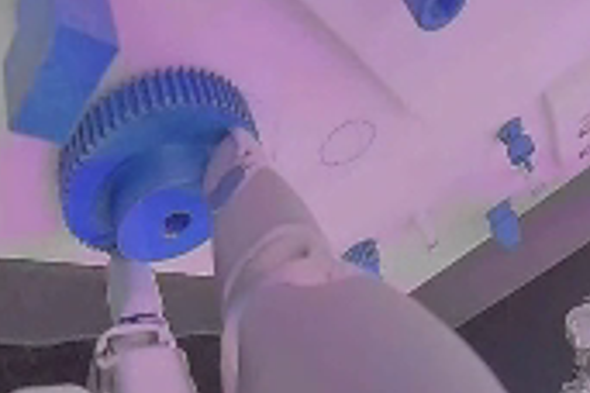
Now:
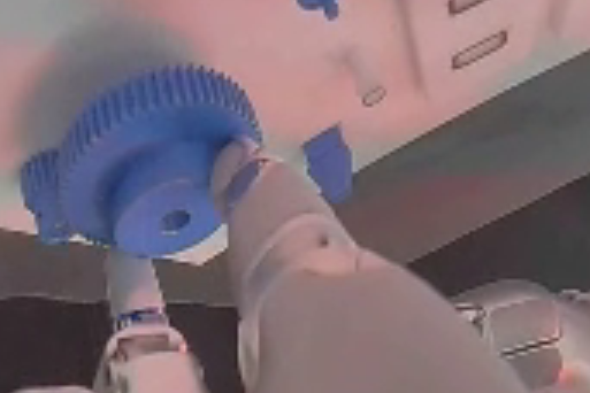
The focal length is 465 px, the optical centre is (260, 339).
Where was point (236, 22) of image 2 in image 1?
[471, 165]
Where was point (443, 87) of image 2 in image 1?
[573, 165]
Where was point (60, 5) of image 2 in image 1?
[402, 174]
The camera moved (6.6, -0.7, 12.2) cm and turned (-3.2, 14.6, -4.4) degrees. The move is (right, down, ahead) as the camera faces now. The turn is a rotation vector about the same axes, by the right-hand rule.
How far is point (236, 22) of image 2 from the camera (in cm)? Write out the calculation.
In image 1: (471, 165)
Lens distortion: too large to triangulate
Depth by eye ≈ 12.4 cm
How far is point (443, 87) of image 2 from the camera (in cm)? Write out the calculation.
In image 1: (573, 165)
Lens distortion: too large to triangulate
Depth by eye ≈ 18.9 cm
